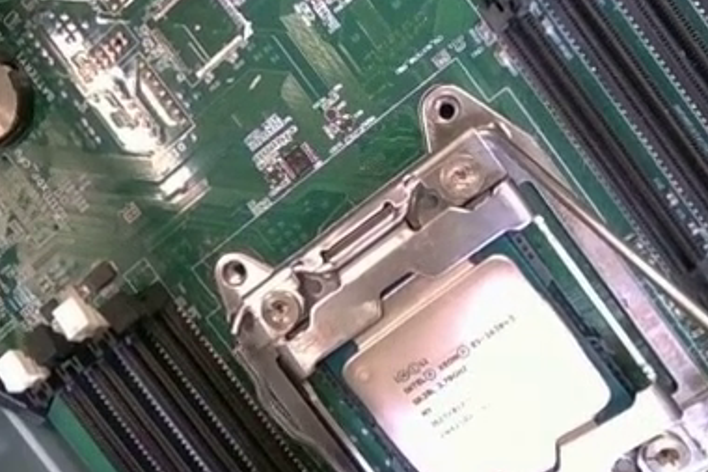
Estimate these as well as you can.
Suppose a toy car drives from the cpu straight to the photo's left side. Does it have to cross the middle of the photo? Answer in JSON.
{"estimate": "yes"}
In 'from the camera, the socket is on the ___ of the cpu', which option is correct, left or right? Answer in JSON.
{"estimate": "left"}
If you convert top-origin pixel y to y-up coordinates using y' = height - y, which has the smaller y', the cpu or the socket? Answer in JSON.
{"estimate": "the cpu"}
